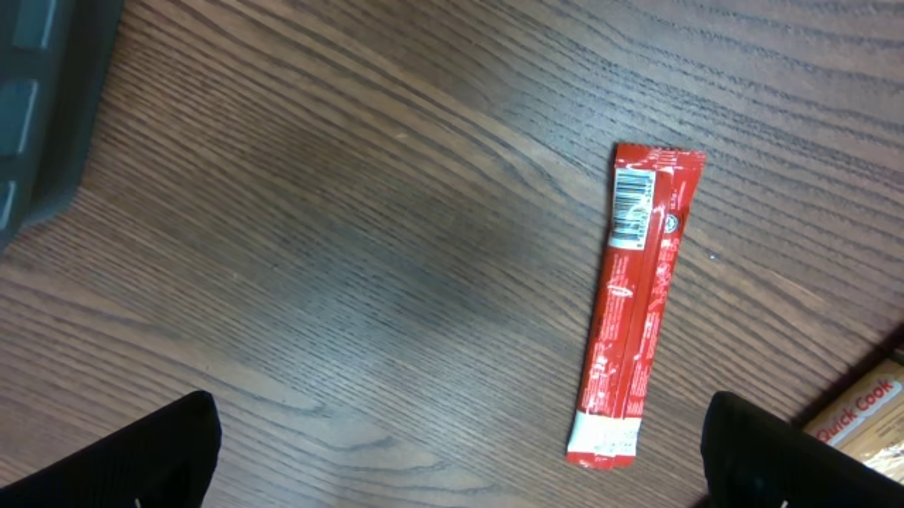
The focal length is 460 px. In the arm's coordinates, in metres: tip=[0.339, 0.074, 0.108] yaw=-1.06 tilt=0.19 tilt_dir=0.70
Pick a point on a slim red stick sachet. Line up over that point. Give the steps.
Slim red stick sachet: pixel (636, 325)
Going straight down, the gripper lands at: (462, 260)
Offset right in the picture ≈ 0.079 m
Offset up in the picture ≈ -0.027 m
Picture right, in the arm's axes = (cos(yaw), sin(yaw)) = (cos(-1.06), sin(-1.06)) = (0.489, -0.872)
Picture up, in the arm's axes = (-sin(yaw), cos(yaw)) = (0.872, 0.489)
Move = offset right * picture right + offset up * picture up = 0.079 * (0.489, -0.872) + (-0.027) * (0.872, 0.489) = (0.015, -0.082) m
New position = tip + move = (0.339, 0.074) + (0.015, -0.082) = (0.354, -0.008) m
Length of the move = sqrt(0.015^2 + (-0.082)^2) = 0.083 m
Lined up before the move (within 0.02 m)? 0.083 >= 0.02, so no
